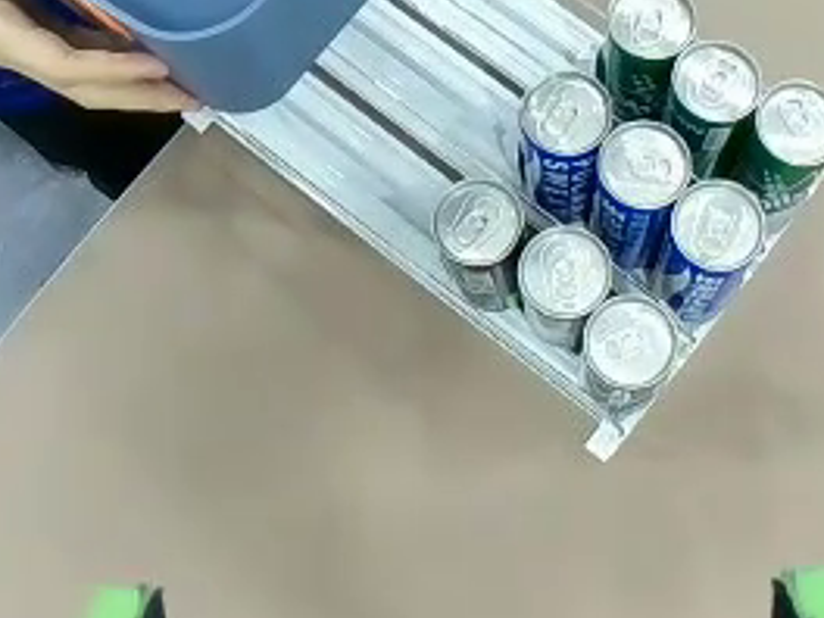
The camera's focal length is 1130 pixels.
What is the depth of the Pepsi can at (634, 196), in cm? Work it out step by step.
Physical span ≈ 4.2 cm
Opposite edges: (598, 192), (675, 202)
Span in the image = sqrt((675 - 598)^2 + (202 - 192)^2) = 78 px
Distance from the camera = focal length * physical span / span in the image = 1130 * 4.2 / 78 = 60.8 cm
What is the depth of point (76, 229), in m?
1.731
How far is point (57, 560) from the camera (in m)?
0.711
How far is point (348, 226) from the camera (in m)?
0.751
